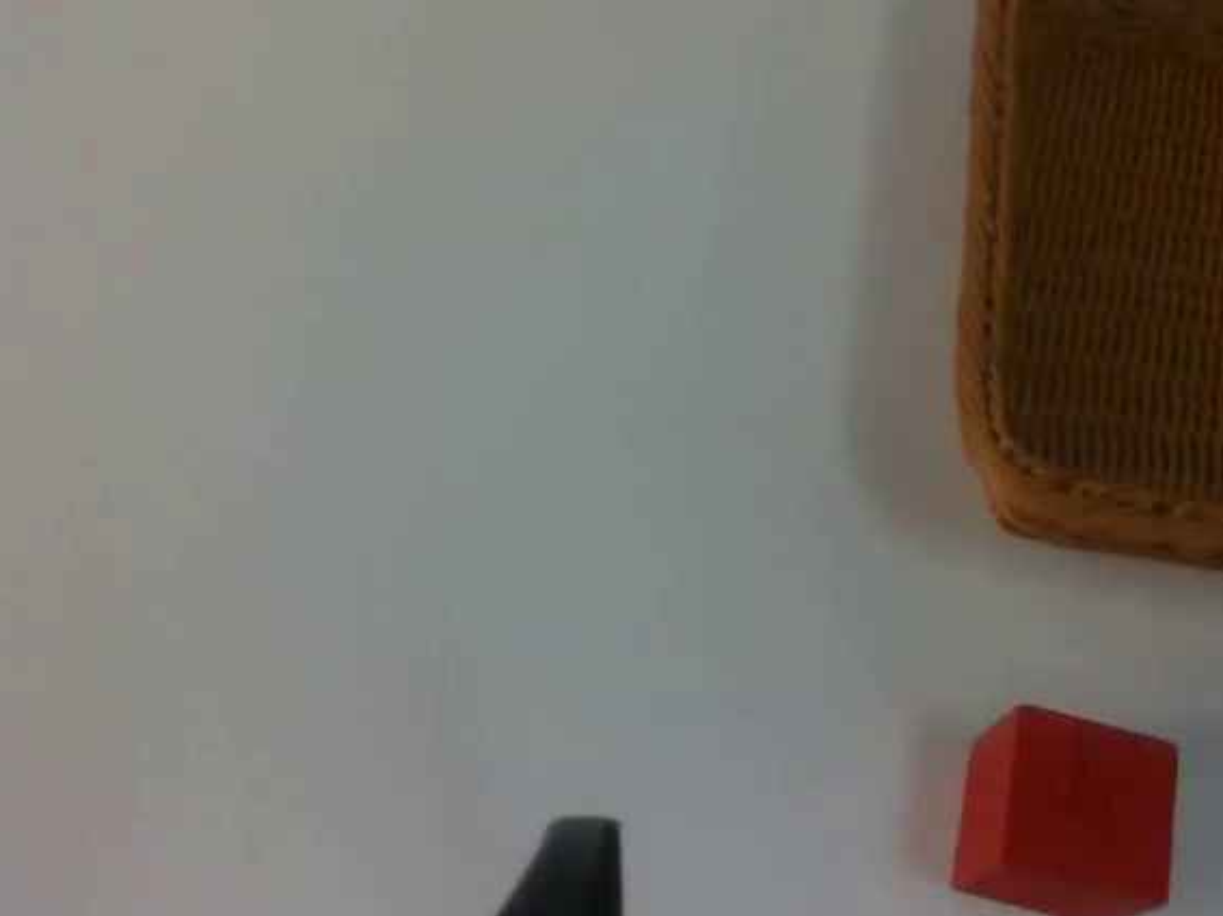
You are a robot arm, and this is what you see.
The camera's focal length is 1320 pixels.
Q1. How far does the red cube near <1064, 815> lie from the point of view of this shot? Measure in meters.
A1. 0.381 m

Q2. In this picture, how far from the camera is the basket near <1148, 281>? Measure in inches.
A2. 20.1 in

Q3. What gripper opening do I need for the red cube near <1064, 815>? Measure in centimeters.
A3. 6.4 cm

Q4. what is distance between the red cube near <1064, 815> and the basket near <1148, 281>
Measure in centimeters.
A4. 23.2 cm

